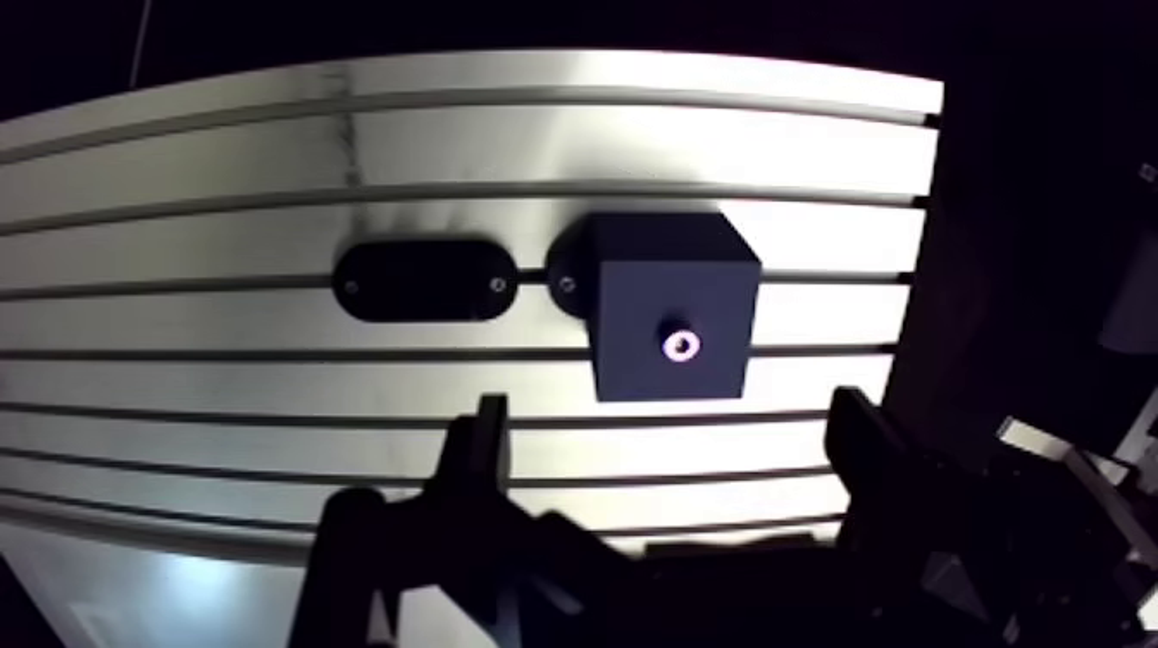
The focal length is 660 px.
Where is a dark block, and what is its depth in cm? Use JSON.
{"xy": [664, 286], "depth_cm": 29.5}
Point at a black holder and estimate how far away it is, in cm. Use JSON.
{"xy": [423, 281], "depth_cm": 35.0}
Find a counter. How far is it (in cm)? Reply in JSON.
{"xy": [205, 157], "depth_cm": 32.7}
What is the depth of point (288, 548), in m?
0.469
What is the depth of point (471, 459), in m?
0.134
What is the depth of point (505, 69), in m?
0.313
